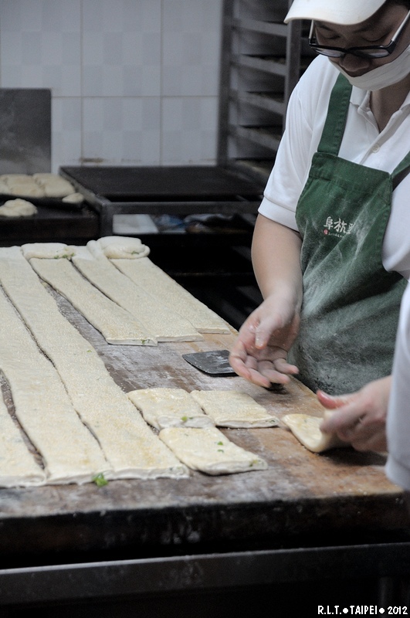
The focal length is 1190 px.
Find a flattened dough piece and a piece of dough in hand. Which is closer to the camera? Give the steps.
Flattened dough piece: pixel (134, 298), depth ≈ 280.2 cm
Piece of dough in hand: pixel (312, 432), depth ≈ 210.7 cm
Comparison: 210.7 < 280.2
Closer: piece of dough in hand
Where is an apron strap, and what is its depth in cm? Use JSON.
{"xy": [336, 117], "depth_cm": 240.8}
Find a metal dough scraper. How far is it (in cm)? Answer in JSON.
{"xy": [211, 361], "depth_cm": 243.7}
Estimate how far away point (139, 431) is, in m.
2.12
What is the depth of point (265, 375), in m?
2.31
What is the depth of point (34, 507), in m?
1.87
